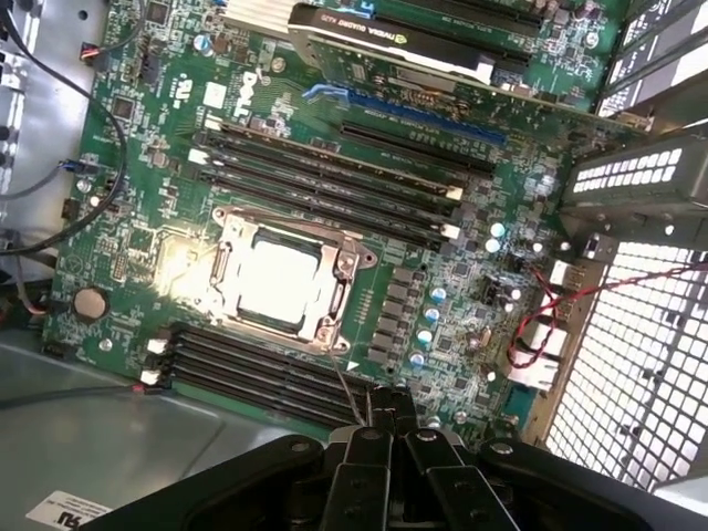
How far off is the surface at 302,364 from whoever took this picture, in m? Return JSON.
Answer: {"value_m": 0.27}
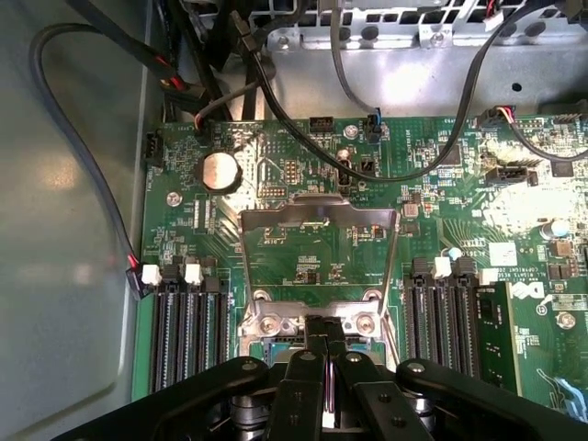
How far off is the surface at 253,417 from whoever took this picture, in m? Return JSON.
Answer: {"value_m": 0.10}
